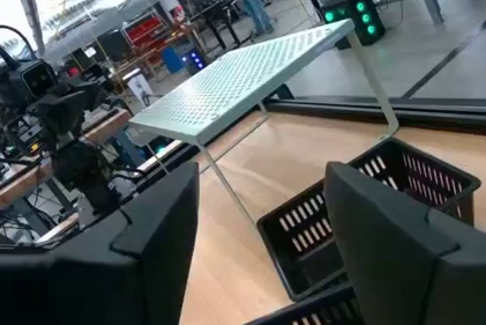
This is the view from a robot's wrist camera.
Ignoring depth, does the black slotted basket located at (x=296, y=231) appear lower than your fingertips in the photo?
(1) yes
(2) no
1
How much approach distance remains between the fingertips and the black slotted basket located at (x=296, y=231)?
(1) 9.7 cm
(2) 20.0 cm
2
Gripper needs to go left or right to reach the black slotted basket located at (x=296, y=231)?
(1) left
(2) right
2
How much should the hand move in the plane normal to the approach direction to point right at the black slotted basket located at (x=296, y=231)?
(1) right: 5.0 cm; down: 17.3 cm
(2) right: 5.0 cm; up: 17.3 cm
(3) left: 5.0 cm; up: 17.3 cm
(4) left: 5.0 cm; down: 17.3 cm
1
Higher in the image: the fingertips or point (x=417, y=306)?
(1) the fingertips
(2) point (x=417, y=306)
1
